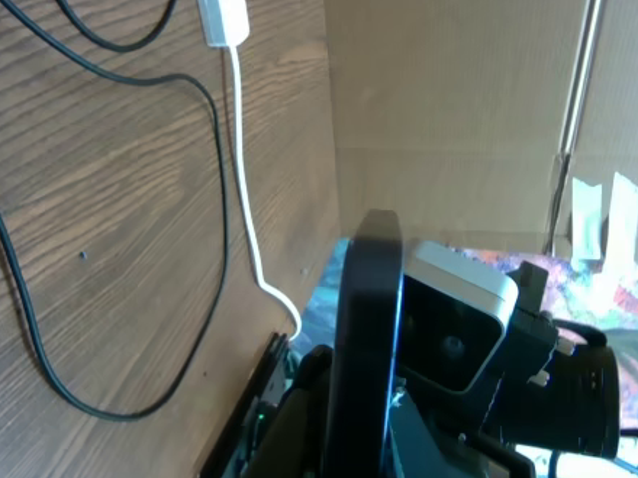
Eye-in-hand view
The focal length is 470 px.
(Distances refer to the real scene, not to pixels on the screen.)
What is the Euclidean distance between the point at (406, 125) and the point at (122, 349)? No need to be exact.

Looks like 69 cm.

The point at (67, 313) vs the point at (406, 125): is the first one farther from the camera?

no

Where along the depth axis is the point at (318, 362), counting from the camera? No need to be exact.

Around 20 cm.

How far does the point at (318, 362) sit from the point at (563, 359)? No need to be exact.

approx 13 cm

